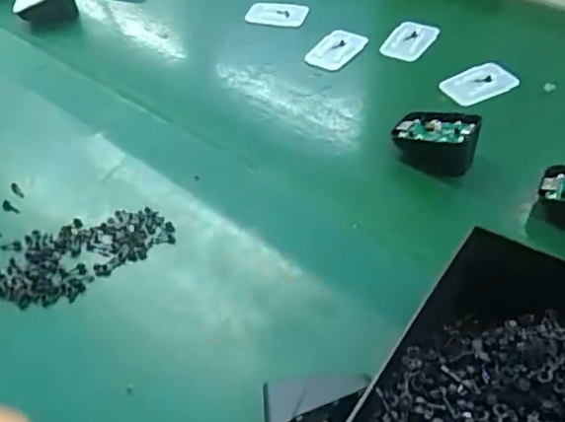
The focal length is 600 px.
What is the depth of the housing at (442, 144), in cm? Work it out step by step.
Edge pixels: (391, 135), (479, 135)
Real span ≈ 7.3 cm
Span in the image = 479 − 391 = 88 px
Distance from the camera = focal length × real span ÷ span in the image = 600 × 7.3 ÷ 88 = 49.8 cm
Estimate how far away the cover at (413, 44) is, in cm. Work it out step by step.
Edge pixels: (379, 51), (439, 30)
Real span ≈ 6.7 cm
Span in the image = √((439 − 379)² + (51 − 30)²) = 64 px
Distance from the camera = focal length × real span ÷ span in the image = 600 × 6.7 ÷ 64 = 62.8 cm
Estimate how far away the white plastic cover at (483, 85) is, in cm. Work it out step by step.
Edge pixels: (438, 88), (519, 80)
Real span ≈ 7.7 cm
Span in the image = √((519 − 438)² + (88 − 80)²) = 81 px
Distance from the camera = focal length × real span ÷ span in the image = 600 × 7.7 ÷ 81 = 57.0 cm
